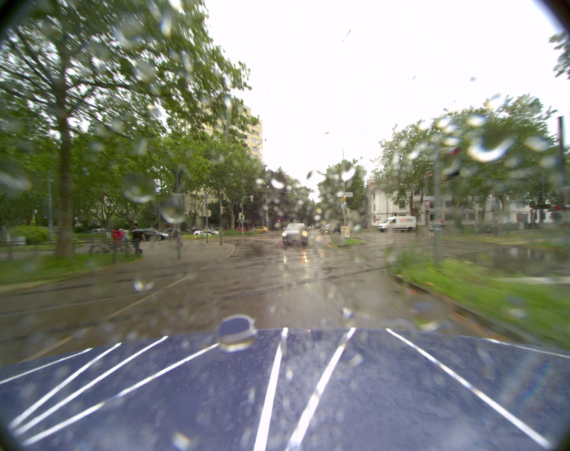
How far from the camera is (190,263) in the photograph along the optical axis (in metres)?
9.29

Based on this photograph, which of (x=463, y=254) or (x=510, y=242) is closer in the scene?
(x=463, y=254)

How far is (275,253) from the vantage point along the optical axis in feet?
39.0

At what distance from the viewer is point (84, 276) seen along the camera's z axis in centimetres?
682

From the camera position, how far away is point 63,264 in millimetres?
7698

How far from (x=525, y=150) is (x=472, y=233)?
9.93 metres

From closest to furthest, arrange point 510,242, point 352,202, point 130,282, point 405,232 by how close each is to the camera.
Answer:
point 130,282 → point 510,242 → point 405,232 → point 352,202

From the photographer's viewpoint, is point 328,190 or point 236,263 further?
point 328,190

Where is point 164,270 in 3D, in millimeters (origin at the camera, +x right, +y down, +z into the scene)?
(-4751, 1678, 7810)

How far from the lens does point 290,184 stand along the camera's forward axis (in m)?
55.5

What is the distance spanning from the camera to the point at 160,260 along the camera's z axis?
33.2 ft

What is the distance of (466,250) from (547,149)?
27.0 meters

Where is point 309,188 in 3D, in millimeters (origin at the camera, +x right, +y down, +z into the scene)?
(6918, -11724, 59829)

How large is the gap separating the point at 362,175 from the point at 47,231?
6661cm

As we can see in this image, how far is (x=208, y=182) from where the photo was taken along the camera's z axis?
101 ft

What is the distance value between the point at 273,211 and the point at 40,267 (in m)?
44.1

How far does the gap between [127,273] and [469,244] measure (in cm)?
1844

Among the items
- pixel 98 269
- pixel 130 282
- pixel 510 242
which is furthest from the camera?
pixel 510 242

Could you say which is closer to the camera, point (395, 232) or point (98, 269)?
point (98, 269)

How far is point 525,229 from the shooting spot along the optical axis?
23.0m

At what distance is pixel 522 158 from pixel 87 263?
38619 millimetres

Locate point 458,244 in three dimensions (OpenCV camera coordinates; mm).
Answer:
(11069, 1107, 12852)

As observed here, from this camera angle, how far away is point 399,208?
154 ft
